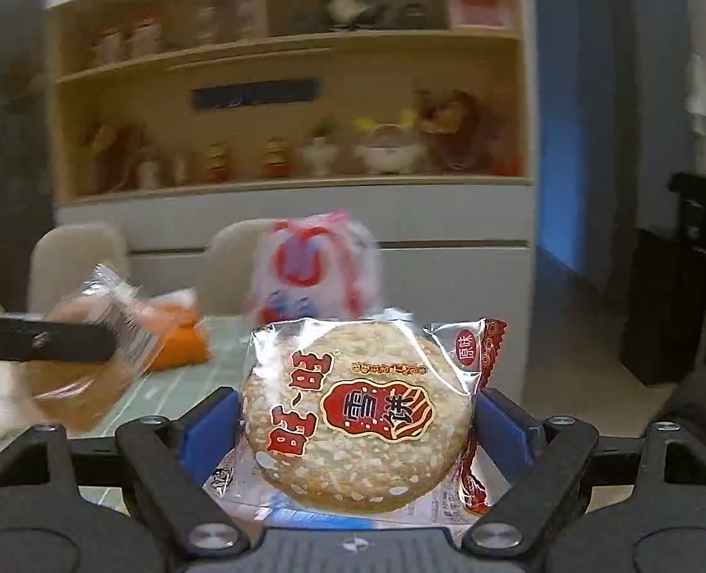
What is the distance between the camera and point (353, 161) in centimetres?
163.6

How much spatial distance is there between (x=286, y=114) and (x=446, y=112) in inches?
22.42

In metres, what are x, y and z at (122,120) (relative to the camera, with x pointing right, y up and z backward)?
(-0.907, 0.651, -1.650)

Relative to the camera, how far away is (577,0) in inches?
96.41

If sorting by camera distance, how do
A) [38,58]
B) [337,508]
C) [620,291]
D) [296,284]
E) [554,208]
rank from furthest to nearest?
[554,208]
[620,291]
[38,58]
[296,284]
[337,508]

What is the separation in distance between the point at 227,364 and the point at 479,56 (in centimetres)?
138.7

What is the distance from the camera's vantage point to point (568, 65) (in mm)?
2610

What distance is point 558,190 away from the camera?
3.104 m

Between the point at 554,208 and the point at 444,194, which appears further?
the point at 554,208

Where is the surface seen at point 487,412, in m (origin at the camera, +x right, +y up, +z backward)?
(0.036, -0.033, -0.121)

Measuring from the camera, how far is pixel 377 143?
1.564 metres

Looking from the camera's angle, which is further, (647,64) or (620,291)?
(620,291)

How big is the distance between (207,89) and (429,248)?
1.009 metres

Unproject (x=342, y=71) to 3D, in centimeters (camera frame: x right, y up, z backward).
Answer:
(-3.9, 76.4, -159.1)

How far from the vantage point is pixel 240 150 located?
5.503 ft

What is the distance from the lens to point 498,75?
1.502 m

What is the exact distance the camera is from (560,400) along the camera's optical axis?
1.920 metres

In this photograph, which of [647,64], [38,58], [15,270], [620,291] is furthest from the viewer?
[620,291]

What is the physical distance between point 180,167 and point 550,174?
2.400 m

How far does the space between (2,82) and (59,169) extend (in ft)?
1.700

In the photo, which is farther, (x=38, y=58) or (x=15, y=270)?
(x=15, y=270)

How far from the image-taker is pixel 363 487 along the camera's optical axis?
0.371 feet

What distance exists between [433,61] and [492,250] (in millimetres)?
708
